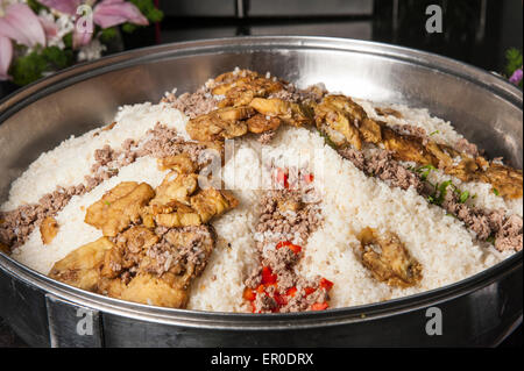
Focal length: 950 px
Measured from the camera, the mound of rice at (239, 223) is 64.0cm away.
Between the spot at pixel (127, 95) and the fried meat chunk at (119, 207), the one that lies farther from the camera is the spot at pixel (127, 95).
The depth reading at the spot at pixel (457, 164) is 71.2cm.
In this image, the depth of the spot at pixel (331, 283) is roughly 62.4cm.
